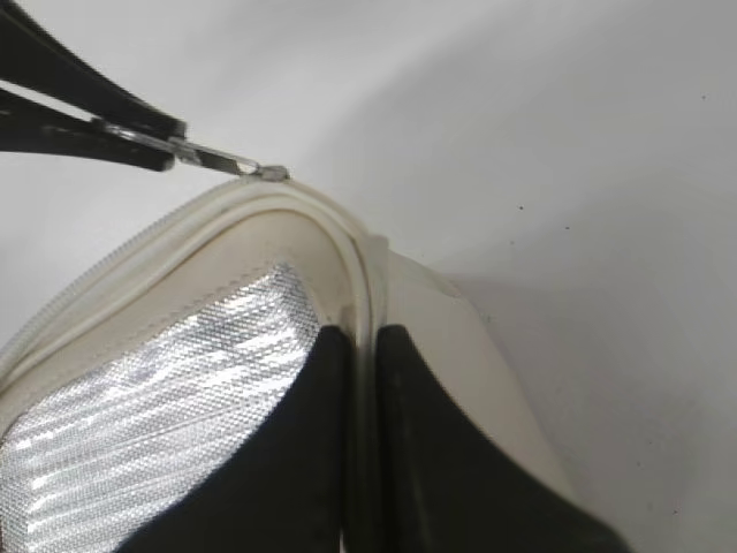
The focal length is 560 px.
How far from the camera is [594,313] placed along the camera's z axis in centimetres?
21.2

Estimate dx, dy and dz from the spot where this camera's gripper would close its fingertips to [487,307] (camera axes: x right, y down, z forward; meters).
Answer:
(0.048, -0.005, 0.108)

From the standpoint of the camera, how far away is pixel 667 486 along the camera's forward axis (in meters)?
0.190

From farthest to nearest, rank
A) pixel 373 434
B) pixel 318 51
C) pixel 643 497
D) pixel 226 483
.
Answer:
pixel 318 51
pixel 643 497
pixel 373 434
pixel 226 483

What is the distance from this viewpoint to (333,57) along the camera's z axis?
29.1 centimetres

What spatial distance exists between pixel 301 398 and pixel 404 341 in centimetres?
2.7

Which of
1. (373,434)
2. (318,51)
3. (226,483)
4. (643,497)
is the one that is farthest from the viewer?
(318,51)

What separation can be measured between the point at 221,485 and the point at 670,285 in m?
0.186

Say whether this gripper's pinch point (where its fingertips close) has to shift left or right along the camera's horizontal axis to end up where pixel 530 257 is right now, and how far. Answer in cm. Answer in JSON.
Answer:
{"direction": "right", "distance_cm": 6.5}

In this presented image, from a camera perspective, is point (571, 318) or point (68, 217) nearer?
point (571, 318)

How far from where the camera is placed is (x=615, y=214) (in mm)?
217

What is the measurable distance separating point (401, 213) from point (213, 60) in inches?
6.18

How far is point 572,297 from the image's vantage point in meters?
0.216

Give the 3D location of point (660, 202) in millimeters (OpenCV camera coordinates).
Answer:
(108, -20, 212)

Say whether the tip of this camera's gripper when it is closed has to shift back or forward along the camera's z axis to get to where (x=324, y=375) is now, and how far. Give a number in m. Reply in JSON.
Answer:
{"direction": "back", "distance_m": 0.025}

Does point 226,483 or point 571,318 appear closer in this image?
point 226,483

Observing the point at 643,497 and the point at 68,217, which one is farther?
the point at 68,217

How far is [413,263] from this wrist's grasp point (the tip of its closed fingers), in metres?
0.126

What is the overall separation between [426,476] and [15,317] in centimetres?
35.5

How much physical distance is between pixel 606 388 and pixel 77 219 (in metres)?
0.304

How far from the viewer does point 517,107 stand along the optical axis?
0.797ft

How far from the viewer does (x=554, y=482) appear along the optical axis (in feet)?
0.648

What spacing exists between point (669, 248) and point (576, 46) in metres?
0.093

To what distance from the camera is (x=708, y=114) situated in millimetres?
211

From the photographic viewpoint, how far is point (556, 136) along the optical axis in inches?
9.19

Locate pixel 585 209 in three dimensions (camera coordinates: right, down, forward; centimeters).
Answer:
(8.4, -1.8, 22.2)

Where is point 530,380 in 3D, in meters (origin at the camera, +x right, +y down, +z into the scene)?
(0.061, 0.048, 0.216)
